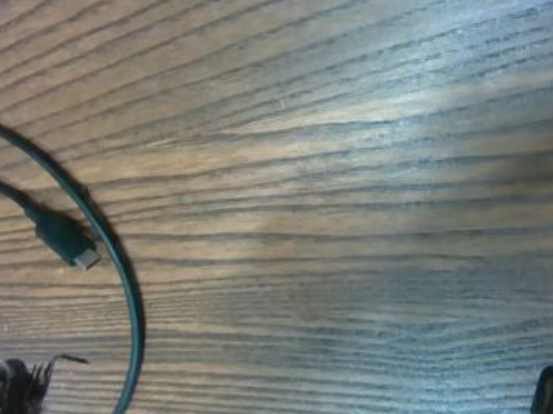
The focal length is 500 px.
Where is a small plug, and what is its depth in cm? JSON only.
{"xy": [59, 230], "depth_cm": 20.2}
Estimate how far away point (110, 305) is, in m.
0.206
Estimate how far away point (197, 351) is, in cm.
19.5
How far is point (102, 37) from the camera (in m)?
0.185
